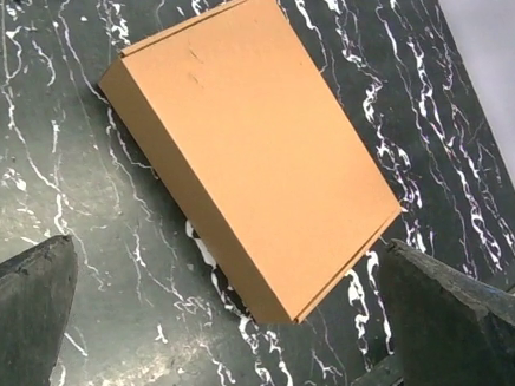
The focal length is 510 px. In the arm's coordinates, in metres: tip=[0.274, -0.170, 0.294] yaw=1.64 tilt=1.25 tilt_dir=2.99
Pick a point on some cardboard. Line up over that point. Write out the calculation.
Cardboard: pixel (216, 92)
Going straight down, the gripper lands at: (29, 307)
Error right in the image ≈ 0.118 m
Error up in the image ≈ 0.177 m
Image right, in the arm's axes = (cos(yaw), sin(yaw)) = (cos(1.64), sin(1.64)) = (-0.069, 0.998)
Image up, in the arm's axes = (-sin(yaw), cos(yaw)) = (-0.998, -0.069)
Move = error right · image right + error up · image up = 0.118 · (-0.069, 0.998) + 0.177 · (-0.998, -0.069) = (-0.185, 0.106) m
Target = tip + move = (0.274, -0.170) + (-0.185, 0.106) = (0.089, -0.064) m
Length of the move = √((-0.185)² + 0.106²) = 0.213 m
Lined up before moving (within 0.02 m)? 0.213 ≥ 0.02, so no
